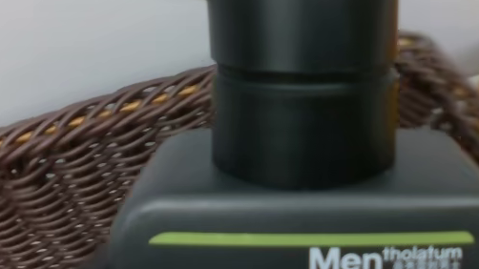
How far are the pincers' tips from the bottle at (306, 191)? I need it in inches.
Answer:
1.3 in.
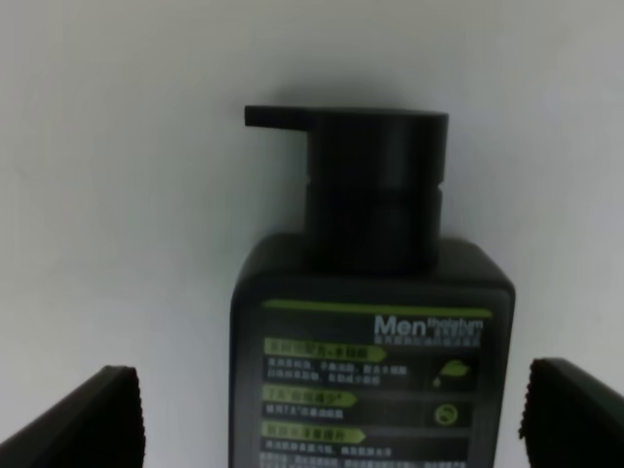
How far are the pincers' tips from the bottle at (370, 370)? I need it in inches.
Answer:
0.5 in.
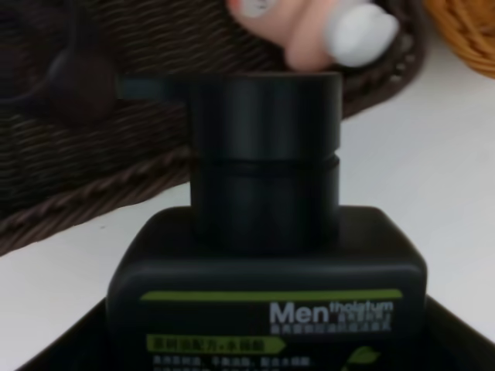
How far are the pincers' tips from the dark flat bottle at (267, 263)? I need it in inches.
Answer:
1.3 in.
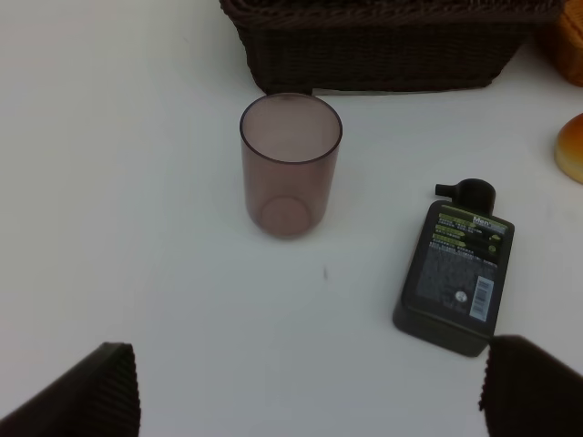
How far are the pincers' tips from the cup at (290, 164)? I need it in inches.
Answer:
9.4 in.
